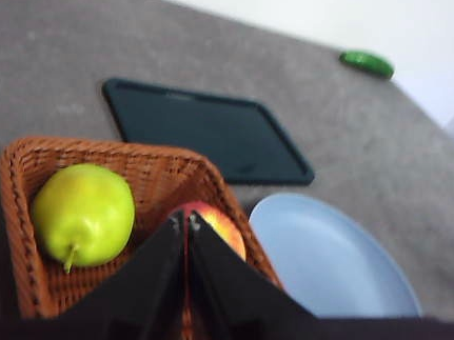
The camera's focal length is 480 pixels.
Sweeping sideways from the photo's centre, which direction gets you to the edge without ever passing the green apple, right or left? right
Would you need to subtract from the plate located at x=331, y=265's x-coordinate to reach the centre's x? yes
